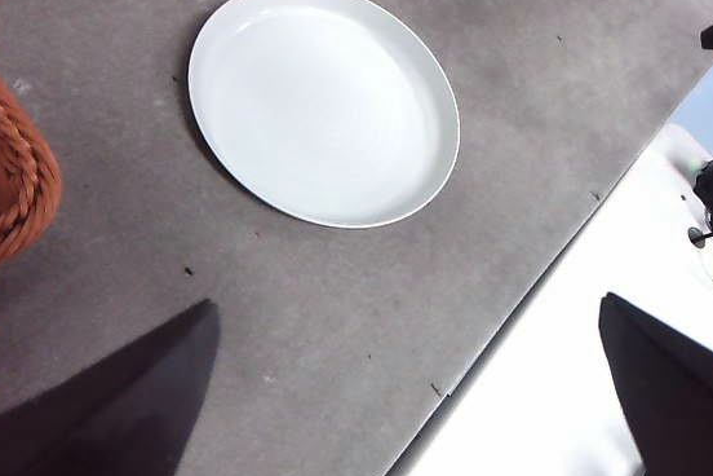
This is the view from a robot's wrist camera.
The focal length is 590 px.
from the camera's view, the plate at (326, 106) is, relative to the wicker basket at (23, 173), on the right.
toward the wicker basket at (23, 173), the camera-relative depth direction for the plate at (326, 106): closer
